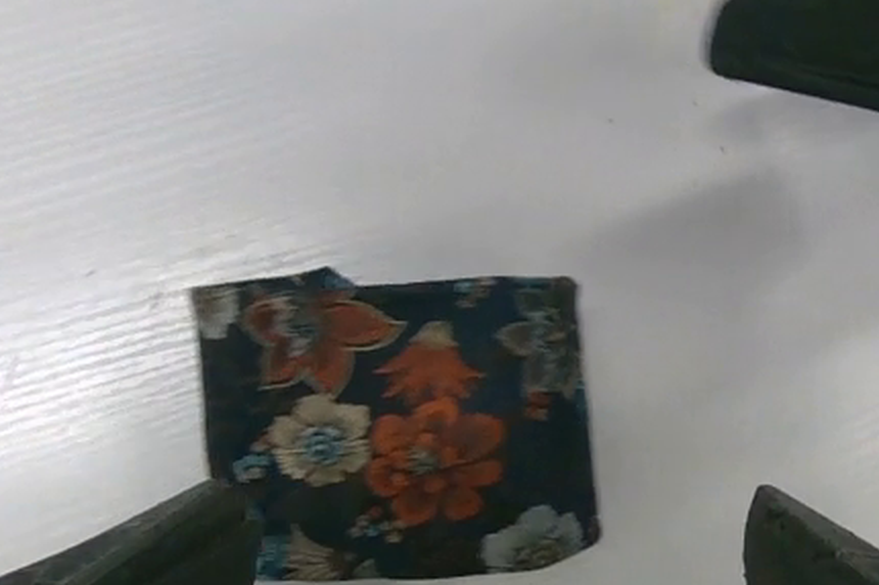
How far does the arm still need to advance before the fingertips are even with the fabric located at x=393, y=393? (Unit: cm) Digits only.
4.5
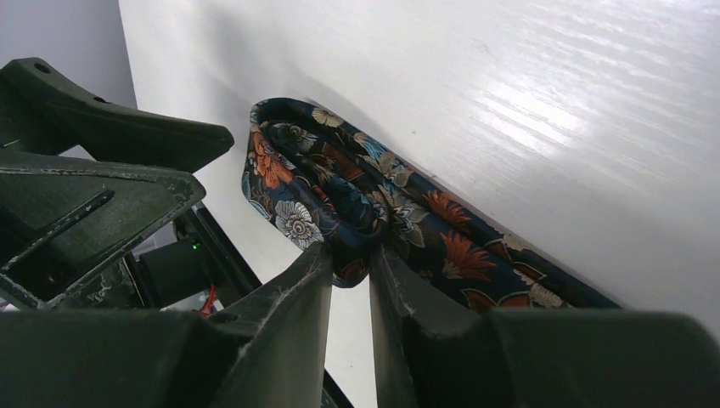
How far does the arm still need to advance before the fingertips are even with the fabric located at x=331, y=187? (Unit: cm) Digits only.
1.9
